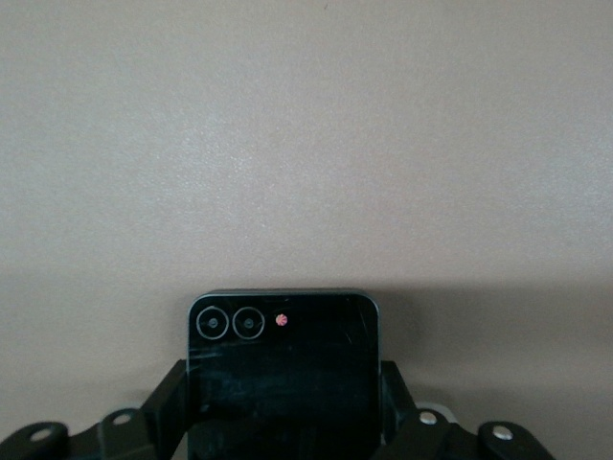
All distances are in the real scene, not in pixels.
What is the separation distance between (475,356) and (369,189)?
8.1 centimetres

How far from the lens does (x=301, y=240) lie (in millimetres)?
152

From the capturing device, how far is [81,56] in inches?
6.04

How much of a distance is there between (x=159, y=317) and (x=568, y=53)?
20.2 centimetres

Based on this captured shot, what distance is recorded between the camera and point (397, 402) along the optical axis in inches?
4.75

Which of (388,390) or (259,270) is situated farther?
(259,270)

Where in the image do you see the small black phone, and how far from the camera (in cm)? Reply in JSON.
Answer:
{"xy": [283, 370], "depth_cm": 13.5}

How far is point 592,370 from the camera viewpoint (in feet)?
0.49

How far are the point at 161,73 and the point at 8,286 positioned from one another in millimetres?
109

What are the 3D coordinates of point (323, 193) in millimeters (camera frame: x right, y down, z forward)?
(6, -17, 152)

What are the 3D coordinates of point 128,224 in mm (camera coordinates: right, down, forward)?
(-75, -4, 153)

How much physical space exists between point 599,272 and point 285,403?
13.7cm

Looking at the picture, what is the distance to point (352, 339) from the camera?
0.14m

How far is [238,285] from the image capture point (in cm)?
15.2

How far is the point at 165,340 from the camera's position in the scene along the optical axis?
0.15 metres

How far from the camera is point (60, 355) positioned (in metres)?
0.15

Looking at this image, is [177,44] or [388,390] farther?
[177,44]
